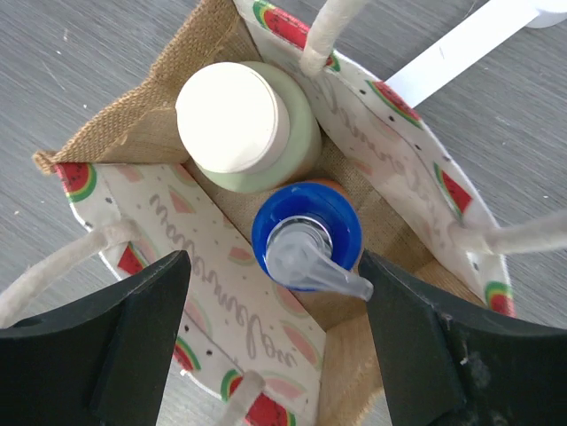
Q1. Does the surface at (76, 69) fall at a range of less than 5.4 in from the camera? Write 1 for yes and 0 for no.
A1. 0

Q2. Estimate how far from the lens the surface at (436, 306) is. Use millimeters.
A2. ~85 mm.

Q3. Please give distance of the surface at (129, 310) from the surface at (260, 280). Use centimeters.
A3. ~19.9 cm.

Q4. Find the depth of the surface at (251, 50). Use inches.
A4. ~8.0 in.

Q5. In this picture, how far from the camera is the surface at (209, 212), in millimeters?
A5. ~299 mm.

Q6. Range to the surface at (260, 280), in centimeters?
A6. ~28.9 cm.

